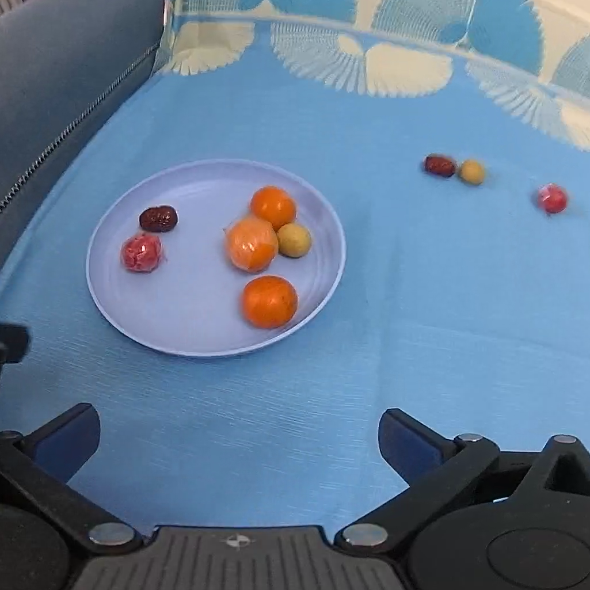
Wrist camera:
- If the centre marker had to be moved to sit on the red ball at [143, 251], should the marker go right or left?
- Left
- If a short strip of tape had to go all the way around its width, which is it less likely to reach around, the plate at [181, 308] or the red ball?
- The plate
